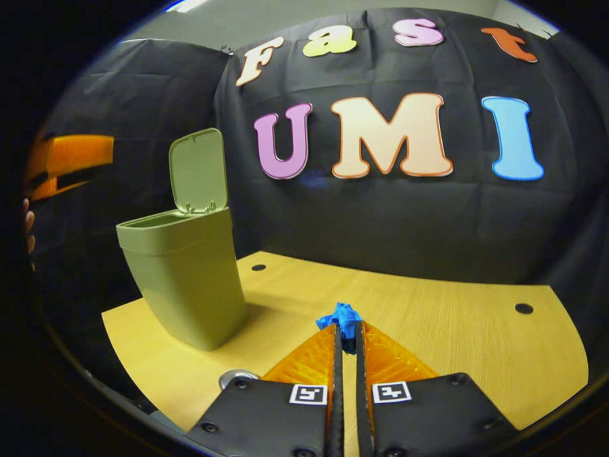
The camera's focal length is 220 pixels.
deeper object, the bin at column 187, row 277 vs the lid at column 198, row 171: the lid
camera-to-wooden table at column 457, row 338 distance: 32 cm
closest to lens, the point at column 249, row 207 or the point at column 466, row 173: the point at column 466, row 173
the point at column 290, row 213 vs the point at column 238, row 184 closest: the point at column 290, row 213
camera depth of the point at column 213, row 300: 40 cm
the bin at column 187, row 277 distance from the lid at column 198, row 171: 30 cm
